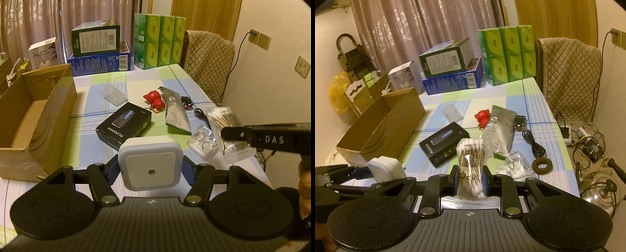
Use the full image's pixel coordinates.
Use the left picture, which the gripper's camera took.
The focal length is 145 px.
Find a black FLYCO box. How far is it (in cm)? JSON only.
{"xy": [124, 125], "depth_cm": 33.5}
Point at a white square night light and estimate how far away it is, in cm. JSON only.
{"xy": [150, 162], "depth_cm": 13.0}
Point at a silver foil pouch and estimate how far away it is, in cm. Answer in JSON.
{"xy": [176, 112], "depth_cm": 39.0}
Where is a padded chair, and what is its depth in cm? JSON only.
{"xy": [209, 62], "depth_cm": 84.0}
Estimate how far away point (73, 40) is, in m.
0.456
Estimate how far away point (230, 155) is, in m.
0.179
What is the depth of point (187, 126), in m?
0.392
